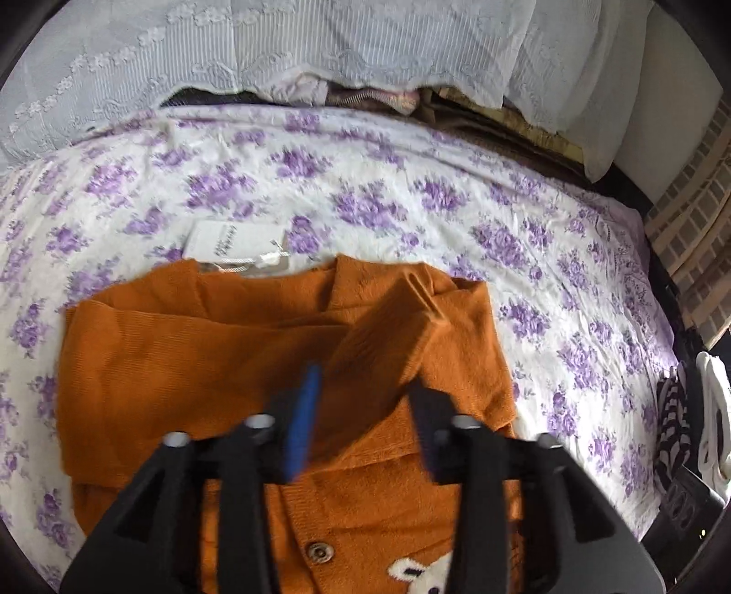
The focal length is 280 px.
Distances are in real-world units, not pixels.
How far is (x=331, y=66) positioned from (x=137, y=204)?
34.9 cm

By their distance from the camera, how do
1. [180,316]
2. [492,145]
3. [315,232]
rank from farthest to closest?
[492,145] → [315,232] → [180,316]

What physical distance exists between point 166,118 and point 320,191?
283 mm

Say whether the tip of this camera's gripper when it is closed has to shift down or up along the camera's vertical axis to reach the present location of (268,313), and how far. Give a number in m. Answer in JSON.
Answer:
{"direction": "up", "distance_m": 0.026}

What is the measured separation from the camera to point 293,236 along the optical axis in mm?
234

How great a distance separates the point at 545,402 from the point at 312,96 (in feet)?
1.717

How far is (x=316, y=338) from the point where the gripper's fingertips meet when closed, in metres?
0.046

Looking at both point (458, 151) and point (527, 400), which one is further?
point (458, 151)

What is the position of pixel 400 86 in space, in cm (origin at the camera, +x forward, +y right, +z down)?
(35.8, 6.4, -34.8)

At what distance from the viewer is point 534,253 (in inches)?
12.06

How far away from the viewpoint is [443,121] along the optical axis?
0.422 m

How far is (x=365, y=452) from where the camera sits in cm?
13.9

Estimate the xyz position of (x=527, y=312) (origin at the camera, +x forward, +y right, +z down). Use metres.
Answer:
(0.247, 0.166, 0.012)

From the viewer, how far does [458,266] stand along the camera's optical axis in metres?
0.261

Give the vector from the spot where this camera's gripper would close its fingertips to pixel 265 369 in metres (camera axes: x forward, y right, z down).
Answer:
(0.021, -0.055, 0.005)

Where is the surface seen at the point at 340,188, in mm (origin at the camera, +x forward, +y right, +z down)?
(277, -22, -116)

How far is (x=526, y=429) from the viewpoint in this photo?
0.569 ft

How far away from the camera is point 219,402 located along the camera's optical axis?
5.31 inches

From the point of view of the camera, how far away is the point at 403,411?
156 mm

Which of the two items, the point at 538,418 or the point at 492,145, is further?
the point at 492,145

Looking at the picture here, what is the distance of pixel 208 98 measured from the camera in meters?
0.331

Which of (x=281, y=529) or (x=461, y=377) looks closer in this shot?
(x=281, y=529)

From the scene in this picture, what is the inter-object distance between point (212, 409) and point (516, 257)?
0.323m

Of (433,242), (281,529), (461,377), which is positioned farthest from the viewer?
(433,242)

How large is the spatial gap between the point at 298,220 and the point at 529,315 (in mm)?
242

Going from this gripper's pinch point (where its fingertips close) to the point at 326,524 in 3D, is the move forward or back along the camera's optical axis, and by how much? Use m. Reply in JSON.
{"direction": "back", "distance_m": 0.020}

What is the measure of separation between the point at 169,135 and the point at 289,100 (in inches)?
8.22
